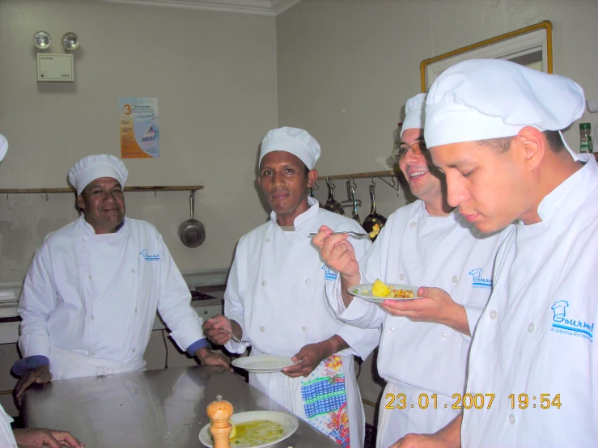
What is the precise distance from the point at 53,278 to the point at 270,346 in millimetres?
1060

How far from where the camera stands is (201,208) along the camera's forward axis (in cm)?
412

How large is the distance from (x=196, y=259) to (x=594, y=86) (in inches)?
113

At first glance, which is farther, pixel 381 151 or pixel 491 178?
pixel 381 151

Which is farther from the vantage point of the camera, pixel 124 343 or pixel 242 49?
pixel 242 49

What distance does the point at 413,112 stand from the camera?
181cm

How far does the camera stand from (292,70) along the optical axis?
4.12 m

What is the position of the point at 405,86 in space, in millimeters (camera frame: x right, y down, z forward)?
(584, -750, 3031)

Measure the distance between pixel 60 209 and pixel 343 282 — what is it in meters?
2.63

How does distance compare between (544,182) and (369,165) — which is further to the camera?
(369,165)

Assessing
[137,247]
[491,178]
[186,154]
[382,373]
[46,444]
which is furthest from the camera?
[186,154]

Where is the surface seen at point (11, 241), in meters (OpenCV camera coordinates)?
(-1.87, 0.11, 3.62)

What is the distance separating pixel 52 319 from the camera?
2.42 m

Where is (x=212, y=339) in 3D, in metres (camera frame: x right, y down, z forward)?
(-0.33, 0.44, 2.14)

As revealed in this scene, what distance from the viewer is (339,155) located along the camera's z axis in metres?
3.59

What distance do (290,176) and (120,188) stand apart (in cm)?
92

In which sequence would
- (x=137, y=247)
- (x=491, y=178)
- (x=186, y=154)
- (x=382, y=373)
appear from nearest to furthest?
1. (x=491, y=178)
2. (x=382, y=373)
3. (x=137, y=247)
4. (x=186, y=154)

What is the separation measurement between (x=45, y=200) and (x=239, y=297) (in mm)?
2026

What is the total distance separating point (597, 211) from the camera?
104 centimetres

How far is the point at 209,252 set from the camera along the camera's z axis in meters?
4.15

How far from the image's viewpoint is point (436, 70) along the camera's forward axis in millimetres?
2816

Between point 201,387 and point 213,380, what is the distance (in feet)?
0.31

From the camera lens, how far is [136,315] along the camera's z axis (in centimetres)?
250
